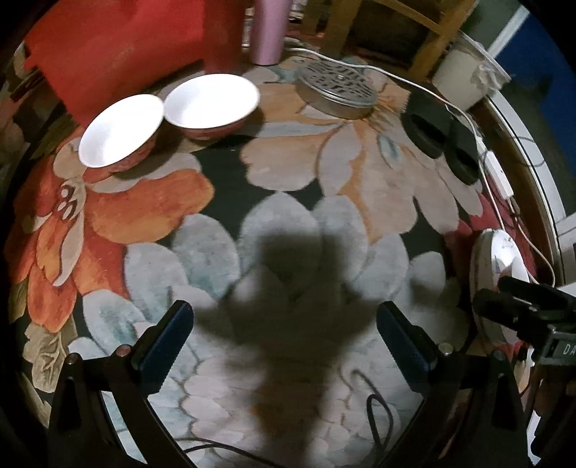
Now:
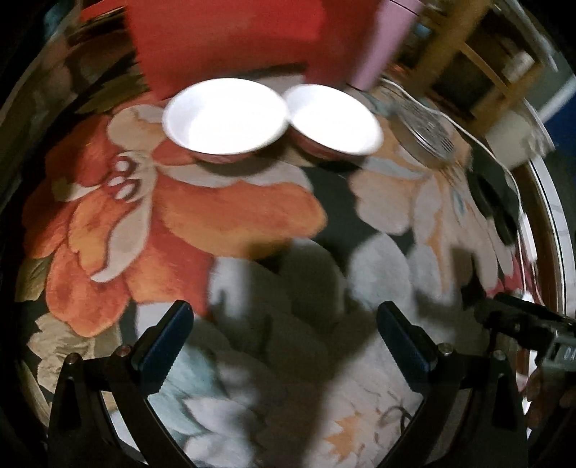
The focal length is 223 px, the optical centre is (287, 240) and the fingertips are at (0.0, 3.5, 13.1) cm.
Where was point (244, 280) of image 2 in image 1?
[148, 259]
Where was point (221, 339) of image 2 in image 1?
[137, 313]
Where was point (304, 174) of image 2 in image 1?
[194, 158]
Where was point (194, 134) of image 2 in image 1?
[106, 153]
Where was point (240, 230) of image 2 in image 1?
[144, 220]
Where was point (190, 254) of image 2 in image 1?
[111, 247]
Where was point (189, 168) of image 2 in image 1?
[107, 180]
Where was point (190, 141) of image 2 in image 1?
[103, 159]
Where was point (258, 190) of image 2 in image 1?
[156, 183]
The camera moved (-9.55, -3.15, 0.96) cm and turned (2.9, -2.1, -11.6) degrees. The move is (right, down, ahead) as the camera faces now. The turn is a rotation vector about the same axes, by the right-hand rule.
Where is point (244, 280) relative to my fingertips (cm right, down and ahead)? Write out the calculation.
Match in image 1: (148, 259)
Lens distortion: too large to triangulate
Depth by eye ≈ 18.0 cm
Right of the camera = (x - centre x) × depth / focal length = (244 - 287) × 18.0 / 223 = -3.5 cm
Down from the camera = (y - centre y) × depth / focal length = (280 - 240) × 18.0 / 223 = 3.2 cm
From the fingertips = (right, down, depth) - fingertips = (-3.5, 3.2, 18.0) - (0.0, 3.5, 13.1) = (-3.5, -0.3, 4.9) cm
If I closed now, would that point be between the fingertips? no
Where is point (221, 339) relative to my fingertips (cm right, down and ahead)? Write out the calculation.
Match in image 1: (137, 313)
Lens distortion: too large to triangulate
Depth by eye ≈ 16.1 cm
Right of the camera ≈ -5.3 cm
Down from the camera ≈ 8.0 cm
From the fingertips = (right, down, depth) - fingertips = (-5.3, 8.0, 16.1) - (0.0, 3.5, 13.1) = (-5.3, 4.5, 3.0) cm
If I closed now, would that point be between the fingertips? no
